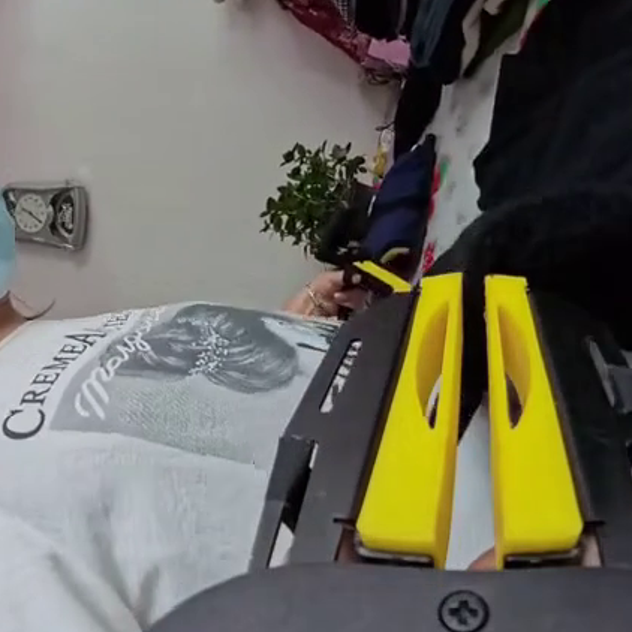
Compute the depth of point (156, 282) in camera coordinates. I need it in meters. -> 2.302 m
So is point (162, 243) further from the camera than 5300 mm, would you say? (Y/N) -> N
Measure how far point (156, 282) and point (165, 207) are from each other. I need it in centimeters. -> 40.4 cm
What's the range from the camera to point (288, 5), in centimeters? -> 175.2 cm
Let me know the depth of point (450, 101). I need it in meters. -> 1.088 m
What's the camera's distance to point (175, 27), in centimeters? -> 185.1 cm
